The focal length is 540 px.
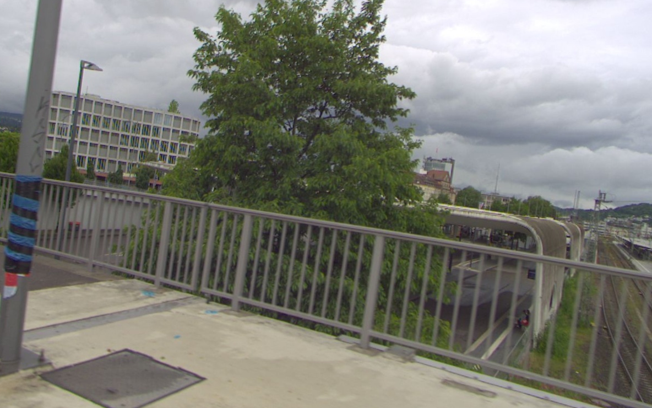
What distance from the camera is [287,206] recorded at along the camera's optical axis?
1107 centimetres

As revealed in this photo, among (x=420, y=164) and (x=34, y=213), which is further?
(x=420, y=164)

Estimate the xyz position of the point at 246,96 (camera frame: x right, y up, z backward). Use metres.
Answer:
(-1.68, 2.17, -11.27)

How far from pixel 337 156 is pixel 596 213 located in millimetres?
42823

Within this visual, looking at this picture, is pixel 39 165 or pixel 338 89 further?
pixel 338 89

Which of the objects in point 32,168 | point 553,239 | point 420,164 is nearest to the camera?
point 32,168

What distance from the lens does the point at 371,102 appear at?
34.3 feet

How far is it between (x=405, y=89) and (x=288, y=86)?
3.40 meters

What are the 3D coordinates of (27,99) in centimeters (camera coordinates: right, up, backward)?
(-182, 61, -311)

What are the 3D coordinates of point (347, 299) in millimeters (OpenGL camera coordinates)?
(378, -1653, -9995)

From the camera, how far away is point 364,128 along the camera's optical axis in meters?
10.8

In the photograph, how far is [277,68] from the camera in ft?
34.5

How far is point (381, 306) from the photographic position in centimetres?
1073

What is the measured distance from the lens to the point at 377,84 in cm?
998

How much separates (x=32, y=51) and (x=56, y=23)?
0.22 metres

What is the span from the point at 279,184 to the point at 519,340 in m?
30.3

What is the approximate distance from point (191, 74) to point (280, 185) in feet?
11.0

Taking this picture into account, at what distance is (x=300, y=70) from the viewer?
11.1 metres

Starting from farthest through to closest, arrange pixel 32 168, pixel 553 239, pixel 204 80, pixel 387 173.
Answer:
pixel 553 239
pixel 204 80
pixel 387 173
pixel 32 168

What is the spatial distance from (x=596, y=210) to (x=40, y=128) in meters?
49.6

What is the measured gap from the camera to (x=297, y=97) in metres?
10.4

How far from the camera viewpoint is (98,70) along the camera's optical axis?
13524mm

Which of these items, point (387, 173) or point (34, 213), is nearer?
point (34, 213)
